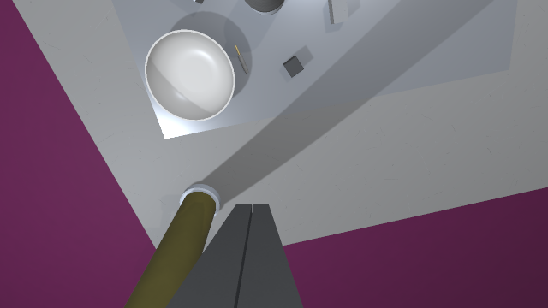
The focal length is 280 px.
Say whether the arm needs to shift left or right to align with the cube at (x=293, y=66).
From what I can see, right.
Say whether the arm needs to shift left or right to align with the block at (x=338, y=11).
From what I can see, right.
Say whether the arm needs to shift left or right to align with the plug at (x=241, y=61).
From what I can see, left.
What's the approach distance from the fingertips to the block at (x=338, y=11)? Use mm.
Estimated 396 millimeters.
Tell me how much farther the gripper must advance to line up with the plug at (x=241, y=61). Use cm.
Roughly 42.1 centimeters ahead of the tips.
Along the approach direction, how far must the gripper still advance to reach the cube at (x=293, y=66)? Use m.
Looks like 0.404 meters.
